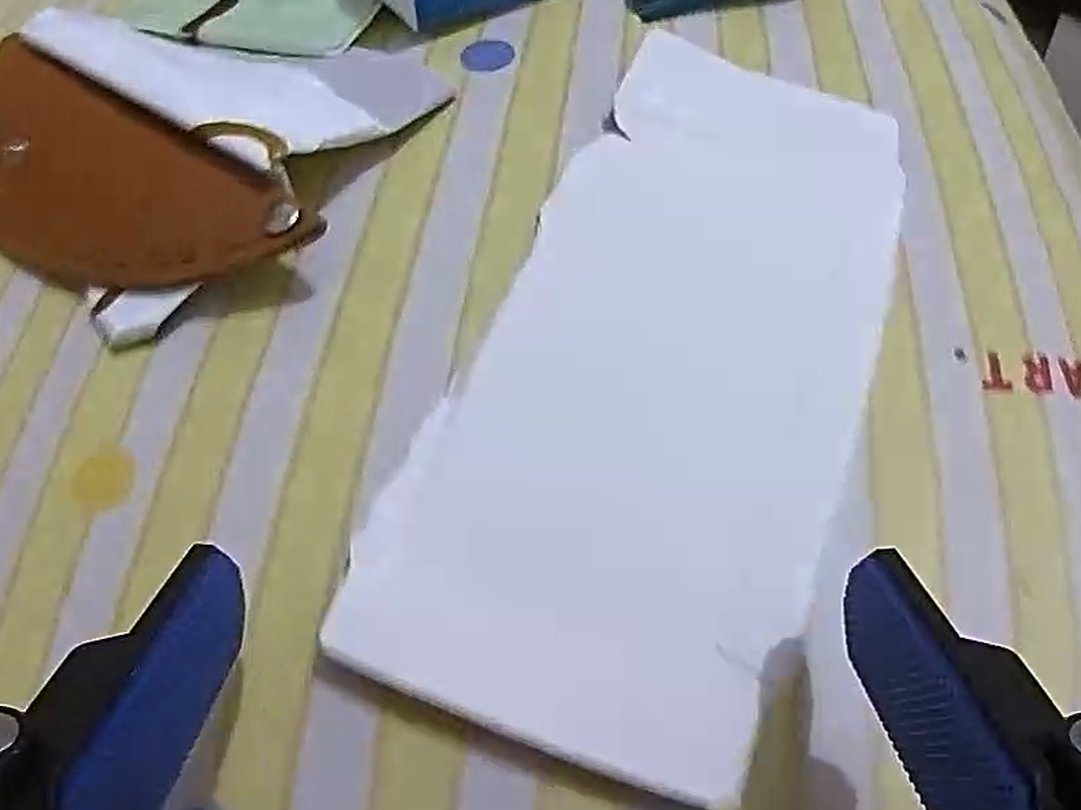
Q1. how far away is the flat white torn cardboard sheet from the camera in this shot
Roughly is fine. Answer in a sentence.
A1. It's roughly 6 in from the lens.

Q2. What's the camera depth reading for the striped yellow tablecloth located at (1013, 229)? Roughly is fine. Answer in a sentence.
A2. I'd estimate 7 in.

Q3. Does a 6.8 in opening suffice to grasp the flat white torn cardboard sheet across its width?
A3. Yes

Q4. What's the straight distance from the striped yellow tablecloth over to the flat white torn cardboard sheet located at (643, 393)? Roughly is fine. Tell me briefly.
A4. Somewhere around 4 in.

